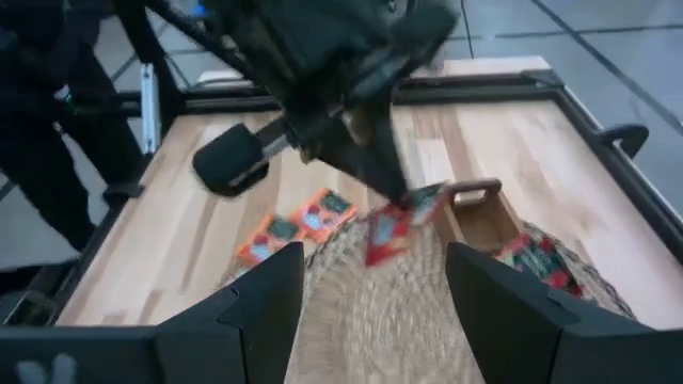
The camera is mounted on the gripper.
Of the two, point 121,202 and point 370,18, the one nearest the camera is point 370,18.
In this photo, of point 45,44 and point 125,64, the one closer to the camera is point 45,44.
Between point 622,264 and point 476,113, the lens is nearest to point 622,264.
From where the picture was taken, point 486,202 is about 42.9 cm away.
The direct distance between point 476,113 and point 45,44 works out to 78.0 cm.
